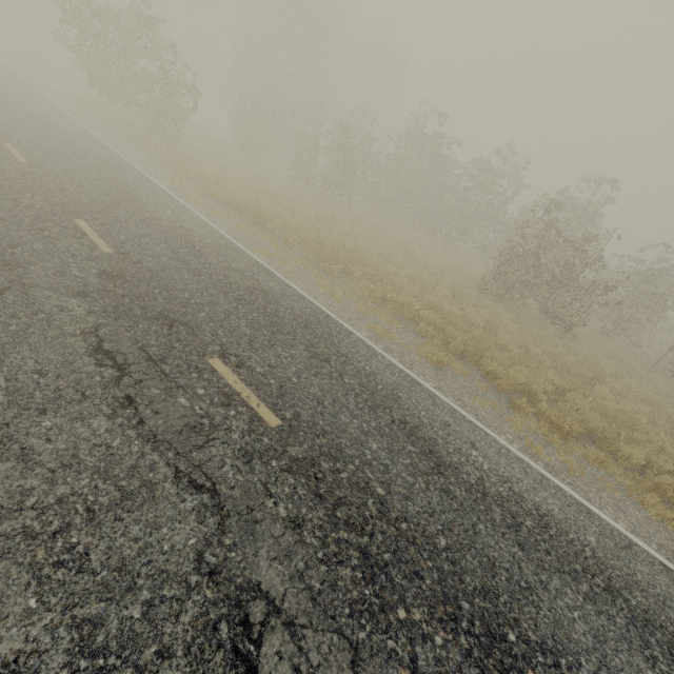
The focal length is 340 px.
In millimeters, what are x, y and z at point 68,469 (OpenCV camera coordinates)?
(-2507, 1236, 3152)

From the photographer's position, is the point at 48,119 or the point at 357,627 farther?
the point at 48,119

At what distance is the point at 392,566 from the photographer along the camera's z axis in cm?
348

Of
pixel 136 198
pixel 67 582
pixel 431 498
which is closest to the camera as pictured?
pixel 67 582

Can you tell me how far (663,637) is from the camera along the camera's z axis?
4016mm

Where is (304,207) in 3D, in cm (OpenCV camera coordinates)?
(-161, -646, 1688)

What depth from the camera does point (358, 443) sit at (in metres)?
4.75

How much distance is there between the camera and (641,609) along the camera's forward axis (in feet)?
13.9

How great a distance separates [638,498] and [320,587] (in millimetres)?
7129

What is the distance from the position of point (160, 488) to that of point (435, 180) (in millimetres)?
27344

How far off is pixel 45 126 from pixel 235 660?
54.5ft

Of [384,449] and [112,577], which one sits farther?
[384,449]

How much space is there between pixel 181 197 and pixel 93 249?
6321 millimetres

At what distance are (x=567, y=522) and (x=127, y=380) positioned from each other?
6.54 m

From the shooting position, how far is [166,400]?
4156mm

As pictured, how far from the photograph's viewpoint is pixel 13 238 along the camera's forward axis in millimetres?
5746

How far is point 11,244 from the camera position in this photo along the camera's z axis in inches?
220

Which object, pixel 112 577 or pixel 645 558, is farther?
pixel 645 558

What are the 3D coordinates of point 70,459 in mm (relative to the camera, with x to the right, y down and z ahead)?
(-2553, 1173, 3223)

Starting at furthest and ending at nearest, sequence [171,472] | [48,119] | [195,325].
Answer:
1. [48,119]
2. [195,325]
3. [171,472]
